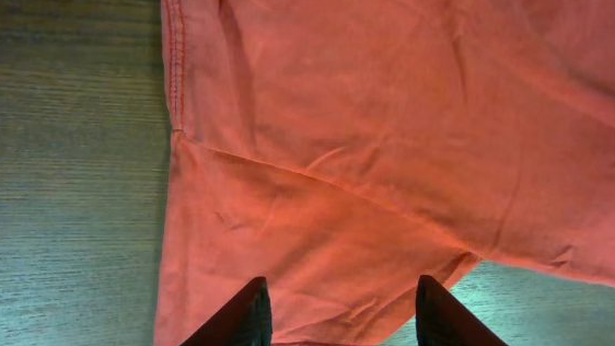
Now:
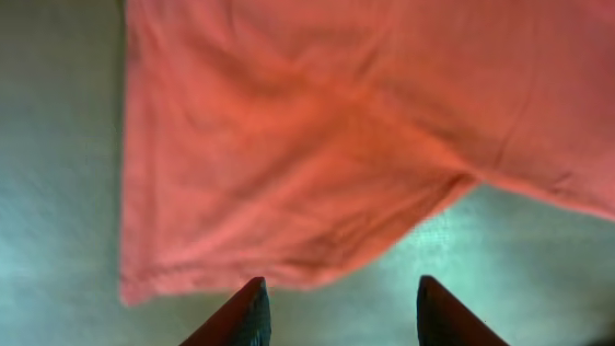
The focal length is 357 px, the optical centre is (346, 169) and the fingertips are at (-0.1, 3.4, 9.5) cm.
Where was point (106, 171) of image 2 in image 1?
[149, 272]
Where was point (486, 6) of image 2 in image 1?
[470, 108]
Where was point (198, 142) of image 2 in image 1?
[226, 238]
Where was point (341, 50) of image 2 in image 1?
[347, 155]
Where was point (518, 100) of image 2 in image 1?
[509, 184]
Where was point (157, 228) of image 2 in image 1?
[187, 315]
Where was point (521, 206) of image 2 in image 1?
[527, 281]
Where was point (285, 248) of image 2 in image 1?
[302, 330]
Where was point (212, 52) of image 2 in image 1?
[238, 163]
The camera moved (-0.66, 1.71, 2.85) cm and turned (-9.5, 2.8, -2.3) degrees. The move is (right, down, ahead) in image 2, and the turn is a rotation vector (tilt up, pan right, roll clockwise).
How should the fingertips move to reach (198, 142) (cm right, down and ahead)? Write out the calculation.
Same point in image 1: (226, 238)
Lens distortion: small
Without the rotation = (226, 238) rotated by (9.5, -2.8, 2.3) degrees = (207, 173)
Parallax in y = 173 - 142 = 31 px
Pixels from centre = 173 - 169 = 4 px
Depth = (focal length × move down - pixels from centre × move ahead) / parallax = (357 × 1.71 - 4 × 2.85) / 31 = (610.47 - 11.4) / 31 = 599.07 / 31 = 19.3 cm
Right of the camera = (x - centre x) × depth / focal length = (198 - 346) × 19.3 / 357 = -8.0 cm
Down from the camera = (y - centre y) × depth / focal length = (142 - 169) × 19.3 / 357 = -1.5 cm
Offset = (right, down, depth) - fingertips = (-8.0, -1.5, 19.3) - (-0.1, 3.4, 9.5) = (-7.9, -4.9, 9.8) cm
Between the fingers? no
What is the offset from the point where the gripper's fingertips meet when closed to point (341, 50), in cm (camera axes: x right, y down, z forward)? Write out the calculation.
Same point in image 1: (347, 155)
Lens distortion: small
Without the rotation = (347, 155) rotated by (9.5, -2.8, 2.3) degrees = (331, 94)
Parallax in y = 94 - 50 = 44 px
Pixels from centre = 94 - 169 = -75 px
Depth = (focal length × move down - pixels from centre × move ahead) / parallax = (357 × 1.71 - (-75) × 2.85) / 44 = (610.47 - (-213.75)) / 44 = 824.22 / 44 = 18.7 cm
Right of the camera = (x - centre x) × depth / focal length = (341 - 346) × 18.7 / 357 = -0.3 cm
Down from the camera = (y - centre y) × depth / focal length = (50 - 169) × 18.7 / 357 = -6.2 cm
Offset = (right, down, depth) - fingertips = (-0.3, -6.2, 18.7) - (-0.1, 3.4, 9.5) = (-0.2, -9.6, 9.2) cm
Between the fingers? no
